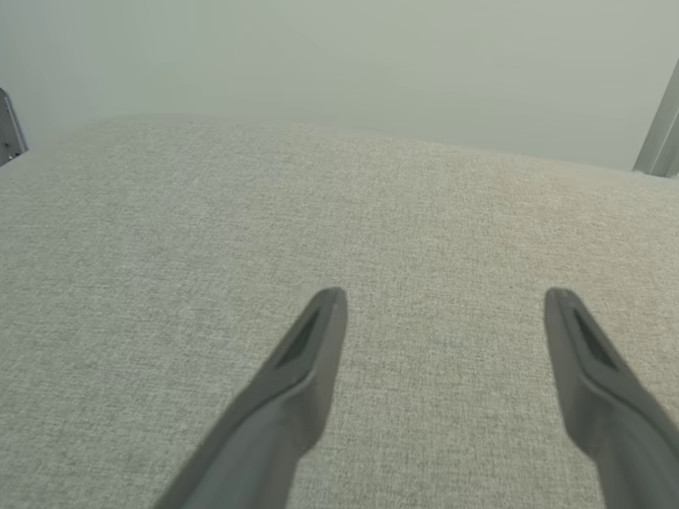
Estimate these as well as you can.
Does point 602,163 appear closer to the camera than point 640,236 in this picture?
no

How far would I have to move to get from point 602,163 to point 317,61 in a straight line (millimeters)?
~450 mm

Depth comparison between point 140,297 and point 317,61: which is farther?
point 317,61

Give me the depth of point 19,102. (Unit: millimeters)
~834 mm

Has point 18,98 got more than 1000 mm of space between it and the camera?
no

